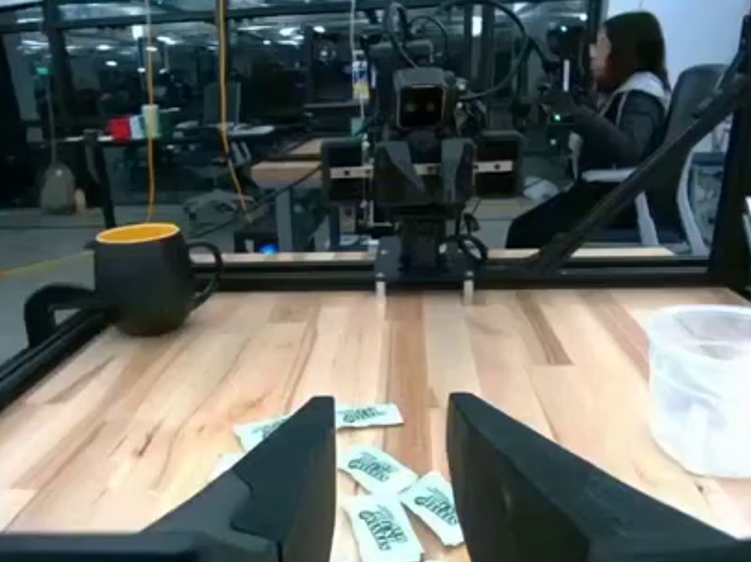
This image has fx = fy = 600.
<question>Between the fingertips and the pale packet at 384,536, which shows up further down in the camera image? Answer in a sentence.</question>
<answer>The pale packet at 384,536 is further down in the camera image.</answer>
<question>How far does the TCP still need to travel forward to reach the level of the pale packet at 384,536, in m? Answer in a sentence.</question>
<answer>The pale packet at 384,536 lies ahead of the gripper tips, along the gripper axis, by 0.183 metres.</answer>
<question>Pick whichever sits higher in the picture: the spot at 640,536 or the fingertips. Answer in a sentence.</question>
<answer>The fingertips are higher in the picture.</answer>
